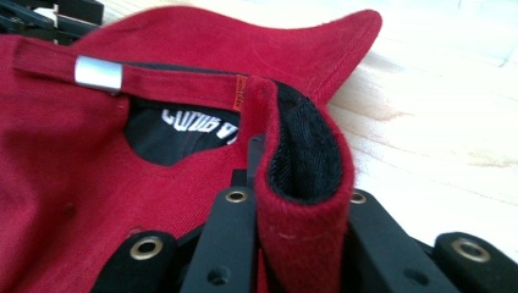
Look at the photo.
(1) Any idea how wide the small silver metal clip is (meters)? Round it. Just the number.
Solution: 0.02
